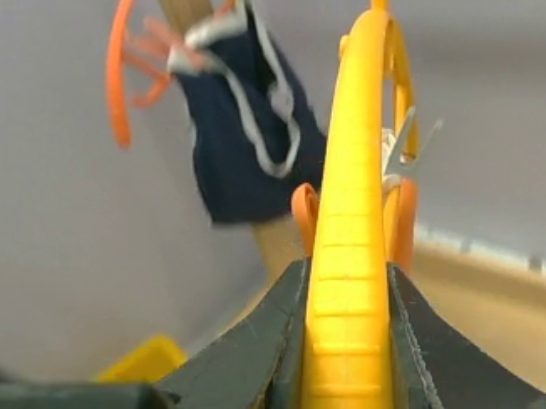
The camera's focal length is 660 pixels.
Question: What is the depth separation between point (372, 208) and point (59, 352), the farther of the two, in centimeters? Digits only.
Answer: 66.8

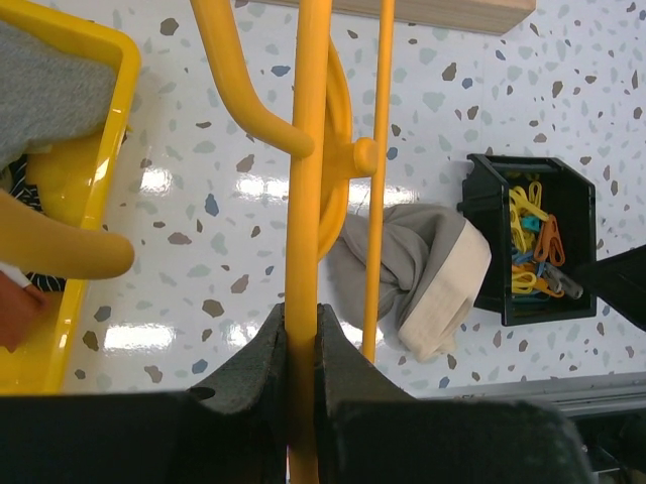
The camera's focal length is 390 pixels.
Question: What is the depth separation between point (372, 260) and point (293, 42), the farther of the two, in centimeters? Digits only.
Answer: 21.3

